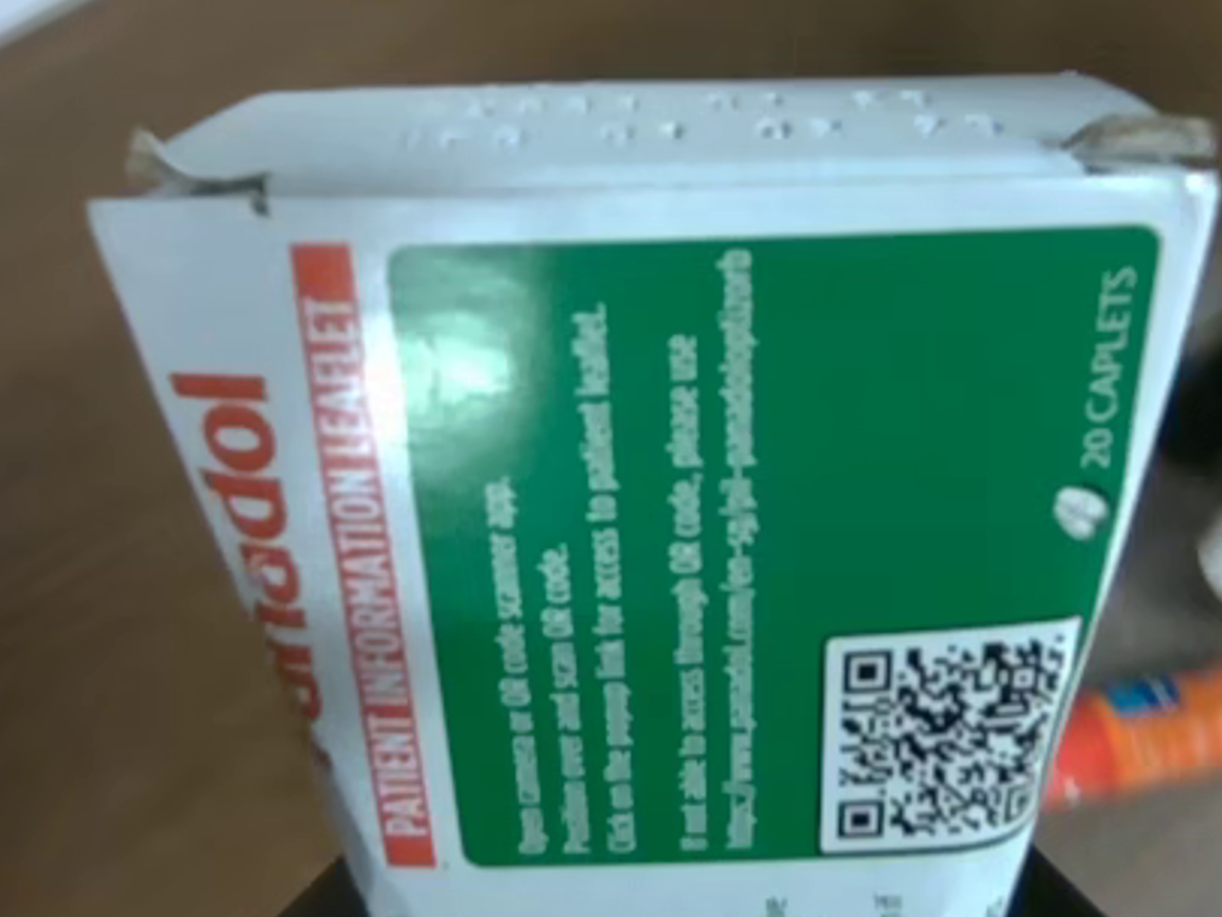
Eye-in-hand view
(1) gripper aperture needed for the green label? A rough figure will do.
Solution: 37 mm
(2) Seen from the camera, which is farther off, the green label or the orange tube?
Solution: the orange tube
(3) What is the Euclidean distance between the green label seen at (767, 441) and the orange tube seen at (1169, 728)? A rough figure will do.
Solution: 273 mm
